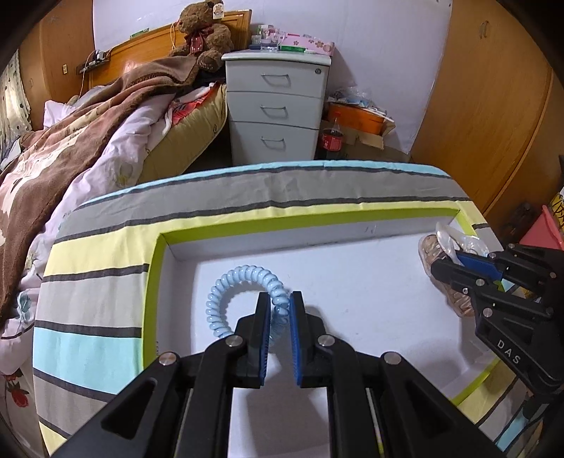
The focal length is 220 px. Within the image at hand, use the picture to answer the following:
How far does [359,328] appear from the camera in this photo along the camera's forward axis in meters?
0.131

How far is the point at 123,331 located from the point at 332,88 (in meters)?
1.304

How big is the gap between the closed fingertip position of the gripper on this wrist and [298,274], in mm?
29

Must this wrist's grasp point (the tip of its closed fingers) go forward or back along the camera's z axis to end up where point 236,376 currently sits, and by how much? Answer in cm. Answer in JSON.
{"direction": "back", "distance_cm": 6.5}

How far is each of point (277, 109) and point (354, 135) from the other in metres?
0.421

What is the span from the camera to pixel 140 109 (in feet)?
1.459

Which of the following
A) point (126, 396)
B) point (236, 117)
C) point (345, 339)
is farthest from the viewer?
point (236, 117)

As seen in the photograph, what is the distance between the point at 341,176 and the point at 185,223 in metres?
0.168

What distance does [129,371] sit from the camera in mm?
102

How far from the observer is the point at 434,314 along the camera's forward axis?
136 millimetres

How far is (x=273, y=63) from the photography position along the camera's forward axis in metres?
0.583

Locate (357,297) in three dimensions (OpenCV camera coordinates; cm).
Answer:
(5.6, 4.0, 14.4)

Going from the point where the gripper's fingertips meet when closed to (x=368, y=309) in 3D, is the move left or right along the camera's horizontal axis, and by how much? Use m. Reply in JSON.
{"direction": "right", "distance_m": 0.064}

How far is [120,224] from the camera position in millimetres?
173

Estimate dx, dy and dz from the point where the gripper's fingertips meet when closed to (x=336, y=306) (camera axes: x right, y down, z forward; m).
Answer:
(0.040, 0.009, 0.009)

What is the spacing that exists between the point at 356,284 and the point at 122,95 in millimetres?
953

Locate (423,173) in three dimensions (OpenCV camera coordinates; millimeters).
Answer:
(216, -103, 258)

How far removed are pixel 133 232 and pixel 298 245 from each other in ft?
0.493

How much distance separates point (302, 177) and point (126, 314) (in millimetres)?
206

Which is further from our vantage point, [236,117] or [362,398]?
[236,117]

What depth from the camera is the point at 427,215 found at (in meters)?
0.168

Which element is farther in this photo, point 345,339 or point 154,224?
point 154,224

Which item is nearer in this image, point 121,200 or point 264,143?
point 121,200

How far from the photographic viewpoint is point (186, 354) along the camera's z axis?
0.372 ft

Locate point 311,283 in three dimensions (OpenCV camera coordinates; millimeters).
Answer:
(23, 29, 149)

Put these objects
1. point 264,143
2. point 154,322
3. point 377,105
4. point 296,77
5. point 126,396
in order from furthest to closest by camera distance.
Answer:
1. point 377,105
2. point 264,143
3. point 296,77
4. point 154,322
5. point 126,396

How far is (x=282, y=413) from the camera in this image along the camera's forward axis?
9.7 centimetres
